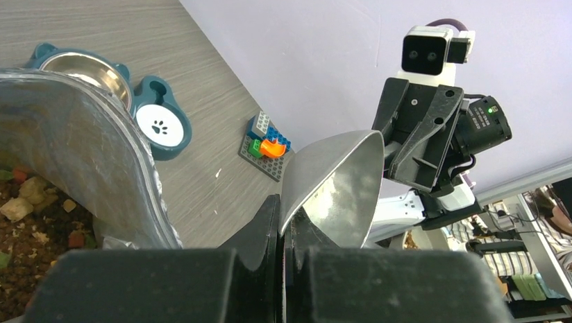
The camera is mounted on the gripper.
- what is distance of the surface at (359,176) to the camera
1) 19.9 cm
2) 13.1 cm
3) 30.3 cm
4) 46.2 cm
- 1
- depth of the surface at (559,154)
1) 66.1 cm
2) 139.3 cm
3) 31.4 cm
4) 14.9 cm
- 1
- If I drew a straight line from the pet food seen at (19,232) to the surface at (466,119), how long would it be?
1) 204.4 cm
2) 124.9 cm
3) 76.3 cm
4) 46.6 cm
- 4
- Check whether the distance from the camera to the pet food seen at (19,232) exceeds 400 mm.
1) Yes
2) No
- 2
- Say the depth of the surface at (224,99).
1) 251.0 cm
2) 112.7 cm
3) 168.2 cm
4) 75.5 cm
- 4
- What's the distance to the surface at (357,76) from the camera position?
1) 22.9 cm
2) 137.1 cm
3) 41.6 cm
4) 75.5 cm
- 4
